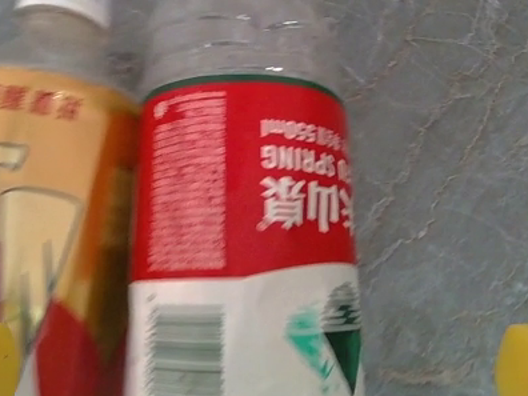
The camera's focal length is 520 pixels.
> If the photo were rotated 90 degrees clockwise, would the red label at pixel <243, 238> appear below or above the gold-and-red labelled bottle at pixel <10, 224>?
below
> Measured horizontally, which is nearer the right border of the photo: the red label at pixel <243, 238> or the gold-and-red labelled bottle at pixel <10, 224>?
the red label
